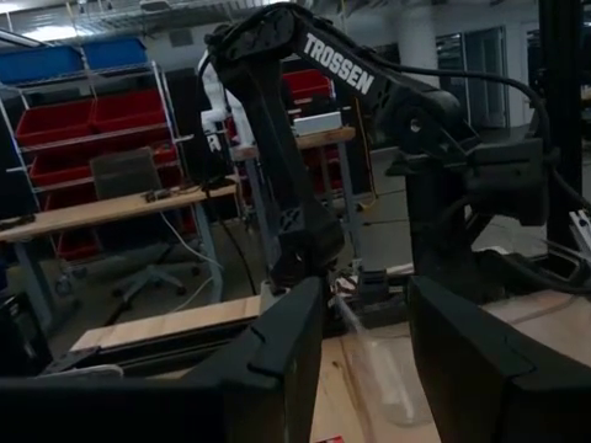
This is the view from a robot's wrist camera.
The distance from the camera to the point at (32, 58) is 3.3 m.
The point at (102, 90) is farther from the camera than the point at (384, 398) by 3.1 m.
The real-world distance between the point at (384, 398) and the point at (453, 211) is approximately 0.2 m.
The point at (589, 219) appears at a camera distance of 0.5 m.
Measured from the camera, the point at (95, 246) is 3.3 m away.
